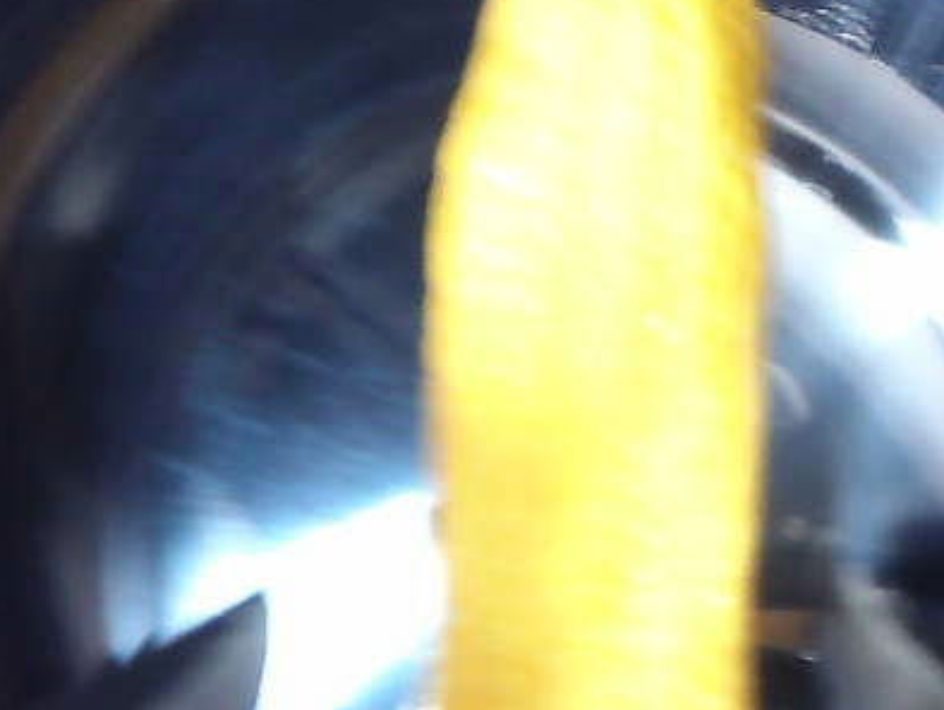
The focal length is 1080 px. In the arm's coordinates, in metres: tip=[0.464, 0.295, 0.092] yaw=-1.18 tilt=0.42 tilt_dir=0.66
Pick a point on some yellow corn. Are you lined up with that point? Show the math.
Yellow corn: pixel (597, 432)
Where the gripper would land: (581, 610)
Gap right in the picture ≈ 0.002 m
Gap up in the picture ≈ 0.022 m
Picture right, in the arm's axes = (cos(yaw), sin(yaw)) = (cos(-1.18), sin(-1.18)) = (0.381, -0.925)
Picture up, in the arm's axes = (-sin(yaw), cos(yaw)) = (0.925, 0.381)
Move = gap right · picture right + gap up · picture up = 0.002 · (0.381, -0.925) + 0.022 · (0.925, 0.381) = (0.021, 0.007) m
New position = tip + move = (0.464, 0.295) + (0.021, 0.007) = (0.485, 0.302) m
Length of the move = √(0.021² + 0.007²) = 0.022 m
Lined up (within 0.02 m)? 0.022 ≥ 0.02, so no
